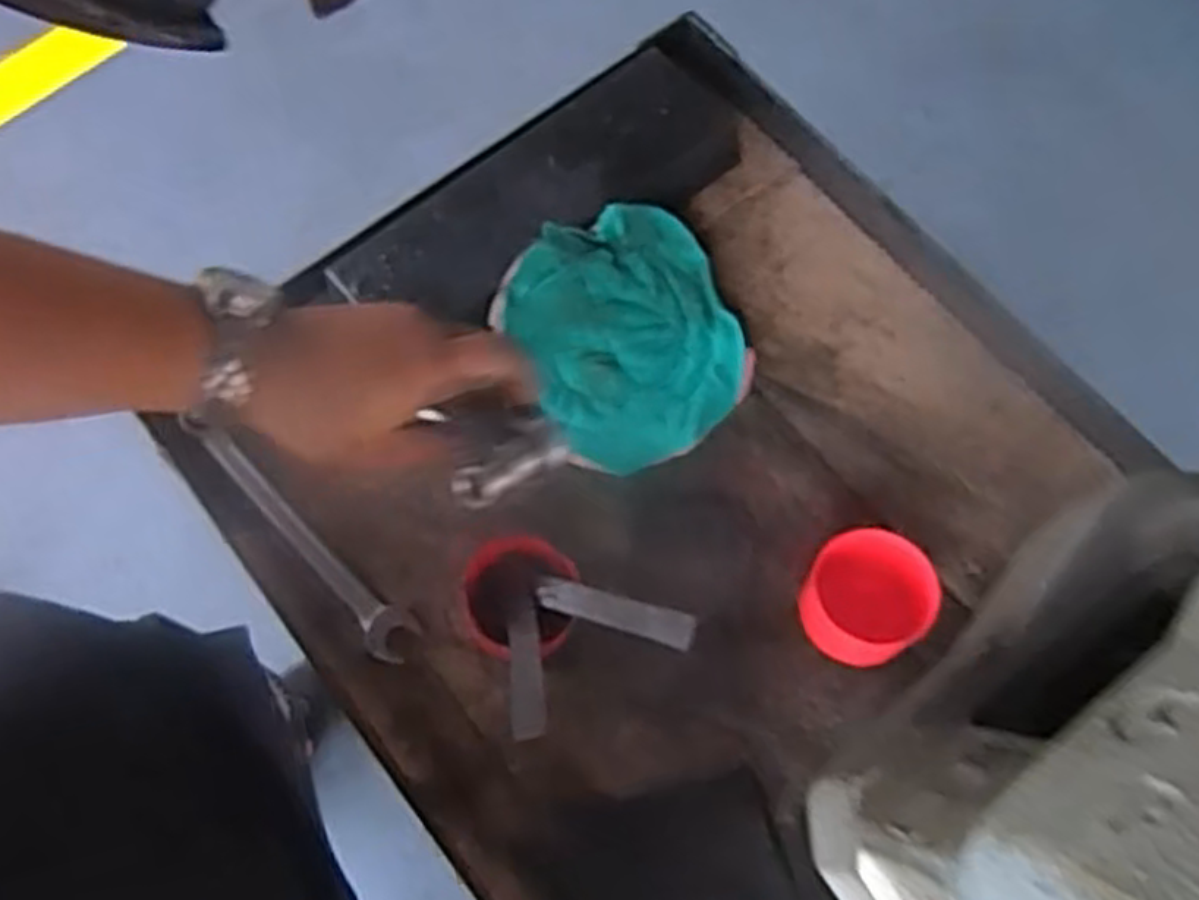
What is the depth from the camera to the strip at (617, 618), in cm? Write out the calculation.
Opposite edges: (537, 587), (694, 635)
True size across the view ≈ 8.9 cm
Size in pixels = √((694 - 537)² + (635 - 587)²) = 164 px
Focal length ≈ 1080 px
Distance from the camera = focal length · true size / size in pixels = 1080 · 8.9 / 164 = 58.6 cm
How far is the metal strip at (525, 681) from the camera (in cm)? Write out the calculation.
Opposite edges: (525, 603), (531, 740)
True size across the view ≈ 7.1 cm
Size in pixels = √((531 - 525)² + (740 - 603)²) = 137 px
Distance from the camera = focal length · true size / size in pixels = 1080 · 7.1 / 137 = 56.0 cm
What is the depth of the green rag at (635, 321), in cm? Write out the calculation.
Opposite edges: (551, 222), (690, 451)
True size across the view ≈ 16.6 cm
Size in pixels = √((690 - 551)² + (451 - 222)²) = 268 px
Distance from the camera = focal length · true size / size in pixels = 1080 · 16.6 / 268 = 66.9 cm
